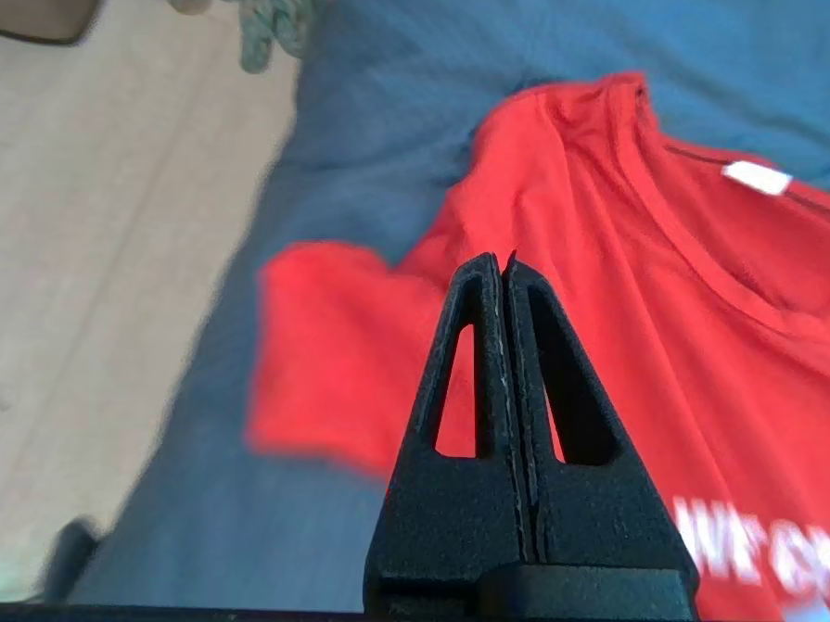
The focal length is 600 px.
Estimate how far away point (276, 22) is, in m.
1.060
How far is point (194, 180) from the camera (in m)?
0.948
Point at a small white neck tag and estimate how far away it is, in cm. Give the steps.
Location: (758, 179)
Edge pixels: (723, 166), (787, 187)
Size in pixels = √((787 - 723)² + (187 - 166)²) = 67 px
Actual size ≈ 3.5 cm
Distance from the camera = focal length × actual size / size in pixels = 600 × 3.5 / 67 = 31.3 cm
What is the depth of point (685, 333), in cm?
29.7
